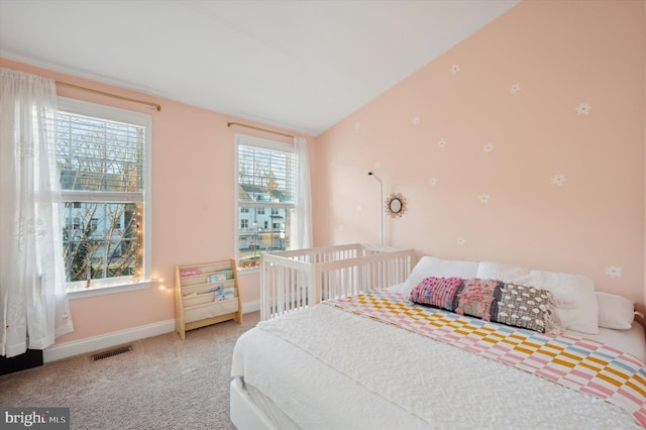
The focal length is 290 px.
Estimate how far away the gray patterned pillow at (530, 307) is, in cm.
162.5
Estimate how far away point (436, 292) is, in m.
1.94
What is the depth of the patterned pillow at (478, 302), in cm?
178.6
